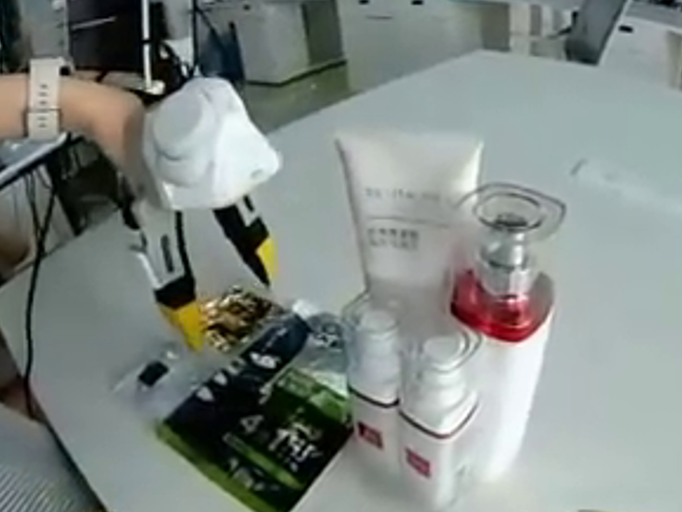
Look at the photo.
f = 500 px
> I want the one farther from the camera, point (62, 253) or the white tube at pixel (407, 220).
Point (62, 253).
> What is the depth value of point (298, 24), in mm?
3519 millimetres.
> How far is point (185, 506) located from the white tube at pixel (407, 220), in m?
0.208 metres.
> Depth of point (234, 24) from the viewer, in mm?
3553 millimetres.
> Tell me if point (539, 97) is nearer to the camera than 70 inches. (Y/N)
Y.
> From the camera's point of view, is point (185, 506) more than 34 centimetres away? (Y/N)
N.
